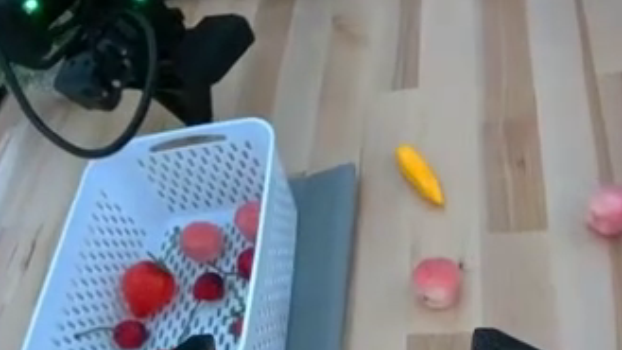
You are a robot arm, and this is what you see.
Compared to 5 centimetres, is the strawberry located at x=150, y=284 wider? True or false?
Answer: false
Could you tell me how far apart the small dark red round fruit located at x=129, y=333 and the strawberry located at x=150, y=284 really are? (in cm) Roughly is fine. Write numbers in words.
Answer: four centimetres
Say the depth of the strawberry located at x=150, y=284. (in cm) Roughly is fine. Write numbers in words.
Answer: forty-four centimetres
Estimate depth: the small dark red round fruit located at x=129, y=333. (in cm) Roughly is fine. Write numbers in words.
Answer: forty-four centimetres
